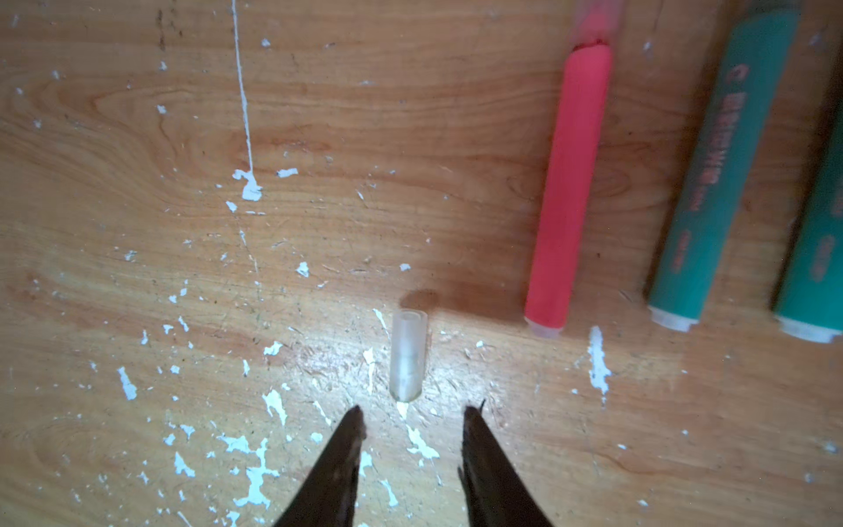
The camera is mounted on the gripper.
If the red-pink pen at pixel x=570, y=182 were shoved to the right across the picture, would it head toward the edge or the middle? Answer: The edge
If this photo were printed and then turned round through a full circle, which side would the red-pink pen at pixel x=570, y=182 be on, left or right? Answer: Right
